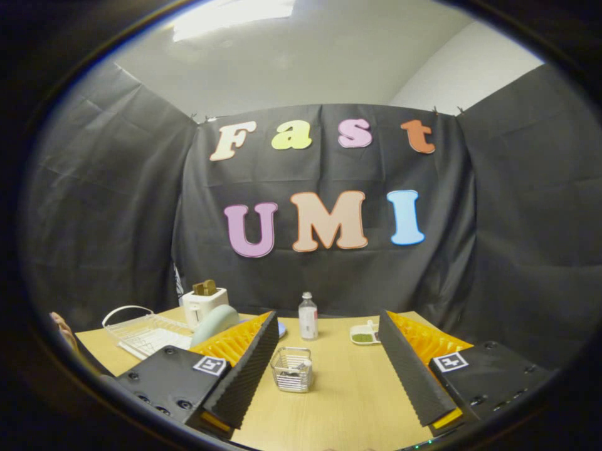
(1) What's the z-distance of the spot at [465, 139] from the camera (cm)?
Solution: 85.6 centimetres
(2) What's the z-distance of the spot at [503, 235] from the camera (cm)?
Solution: 58.0 centimetres
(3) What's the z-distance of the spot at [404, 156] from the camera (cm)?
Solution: 95.8 centimetres
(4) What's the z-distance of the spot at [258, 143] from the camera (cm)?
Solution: 113.3 centimetres
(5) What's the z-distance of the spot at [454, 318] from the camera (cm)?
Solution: 70.5 centimetres
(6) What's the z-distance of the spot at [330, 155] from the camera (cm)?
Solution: 104.6 centimetres
